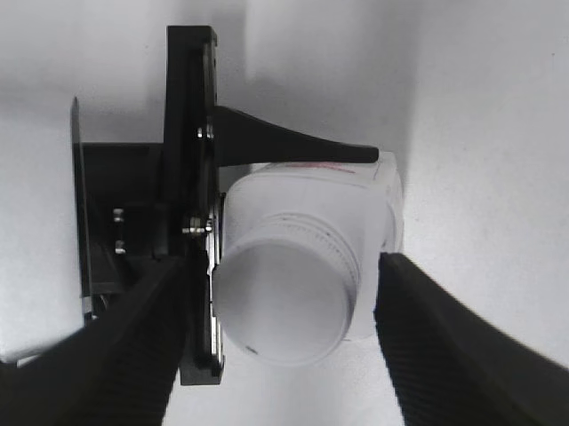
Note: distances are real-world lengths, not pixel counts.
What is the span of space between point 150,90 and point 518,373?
0.230 metres

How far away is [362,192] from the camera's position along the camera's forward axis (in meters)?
0.137

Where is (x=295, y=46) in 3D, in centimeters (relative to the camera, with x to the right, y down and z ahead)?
(0.5, -7.6, 22.1)

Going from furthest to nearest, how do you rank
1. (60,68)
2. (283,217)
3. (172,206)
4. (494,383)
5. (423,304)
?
(60,68)
(172,206)
(283,217)
(423,304)
(494,383)

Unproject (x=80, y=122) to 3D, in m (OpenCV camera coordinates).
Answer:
(-0.124, -0.045, 0.265)

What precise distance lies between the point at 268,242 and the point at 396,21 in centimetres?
14.3

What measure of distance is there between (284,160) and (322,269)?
0.077 m

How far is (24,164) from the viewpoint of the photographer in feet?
0.355

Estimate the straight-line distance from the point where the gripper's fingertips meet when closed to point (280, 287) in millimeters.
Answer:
5

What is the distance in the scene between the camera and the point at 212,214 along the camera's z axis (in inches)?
7.42

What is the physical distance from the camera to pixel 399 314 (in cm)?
10.1

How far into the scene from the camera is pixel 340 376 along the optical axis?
10.39 inches

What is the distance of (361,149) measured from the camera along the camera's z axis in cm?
19.0

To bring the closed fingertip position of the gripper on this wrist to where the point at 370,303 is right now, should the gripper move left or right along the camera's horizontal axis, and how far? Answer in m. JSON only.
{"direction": "right", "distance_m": 0.027}

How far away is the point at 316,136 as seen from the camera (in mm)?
230

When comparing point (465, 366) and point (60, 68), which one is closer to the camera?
point (465, 366)

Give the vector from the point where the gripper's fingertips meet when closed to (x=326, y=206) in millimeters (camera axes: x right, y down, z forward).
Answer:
(14, -22, 14)

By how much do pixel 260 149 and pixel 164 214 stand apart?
47 millimetres

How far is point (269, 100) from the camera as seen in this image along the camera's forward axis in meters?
0.232

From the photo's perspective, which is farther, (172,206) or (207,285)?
(207,285)

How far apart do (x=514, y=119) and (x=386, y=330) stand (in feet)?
0.466

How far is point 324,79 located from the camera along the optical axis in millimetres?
222

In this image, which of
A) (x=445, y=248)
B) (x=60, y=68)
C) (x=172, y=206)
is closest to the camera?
(x=172, y=206)

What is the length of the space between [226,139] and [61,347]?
11.4 cm

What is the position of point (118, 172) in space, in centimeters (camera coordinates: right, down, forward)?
(-6.5, -0.9, 17.0)

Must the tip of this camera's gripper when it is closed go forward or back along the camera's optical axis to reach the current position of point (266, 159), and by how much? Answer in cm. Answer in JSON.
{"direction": "forward", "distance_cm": 6.1}

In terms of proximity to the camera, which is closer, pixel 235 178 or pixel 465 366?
pixel 465 366
